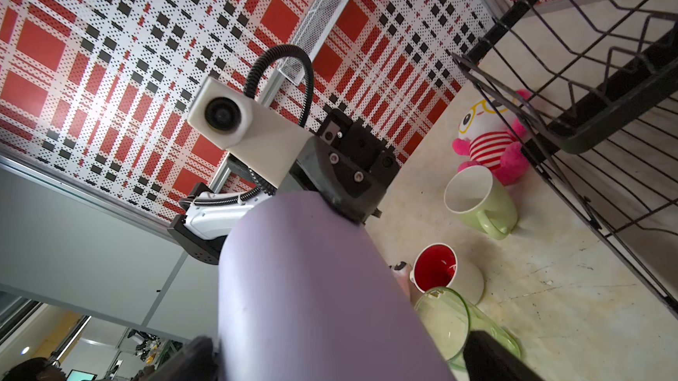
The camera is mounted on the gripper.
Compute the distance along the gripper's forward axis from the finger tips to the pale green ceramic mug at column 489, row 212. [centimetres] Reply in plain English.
Depth-wise, along the approach, the pale green ceramic mug at column 489, row 212 lies in front of the fingers by 29.0 centimetres.

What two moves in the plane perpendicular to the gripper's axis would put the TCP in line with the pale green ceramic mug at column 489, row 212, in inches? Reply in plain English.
Aligning the claw with the pale green ceramic mug at column 489, row 212 in the gripper's own frame takes 8.9 inches to the right and 3.7 inches down.

